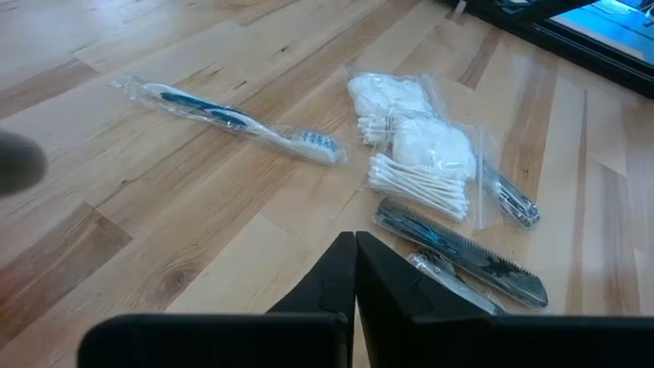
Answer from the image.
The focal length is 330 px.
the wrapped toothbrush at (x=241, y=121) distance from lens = 26.2 cm
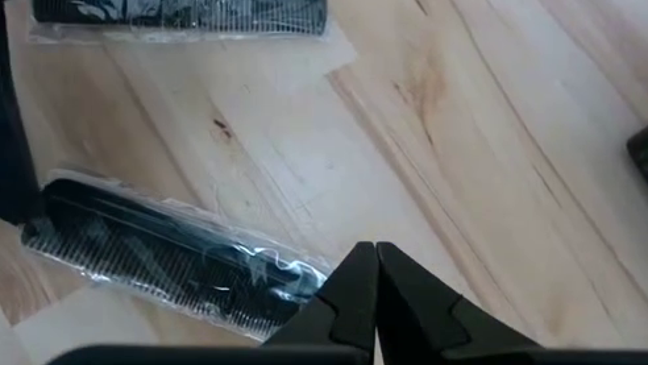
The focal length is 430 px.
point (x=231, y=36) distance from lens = 19.7 cm
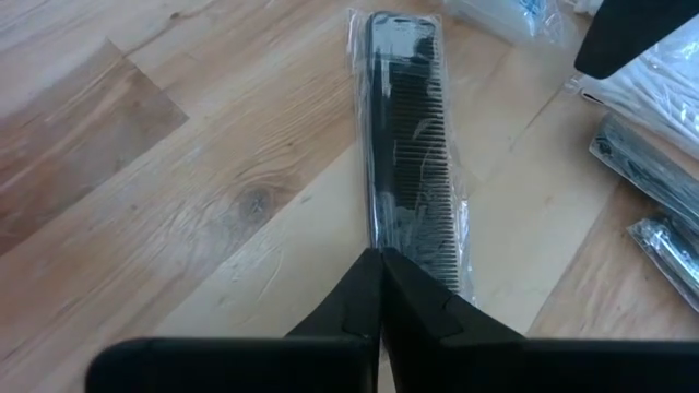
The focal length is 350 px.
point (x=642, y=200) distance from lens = 12.3 cm
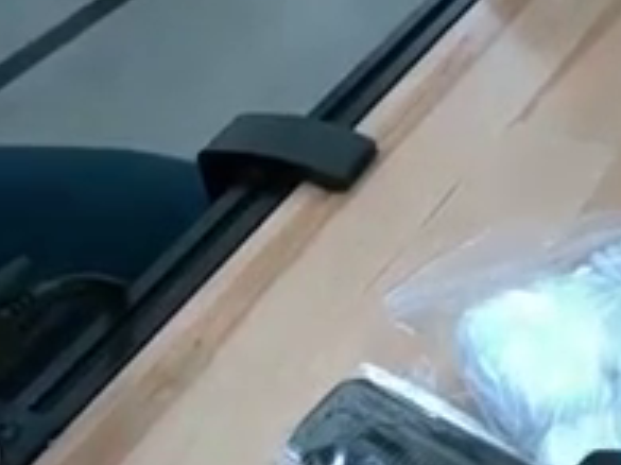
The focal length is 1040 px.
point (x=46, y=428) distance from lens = 31.6 cm
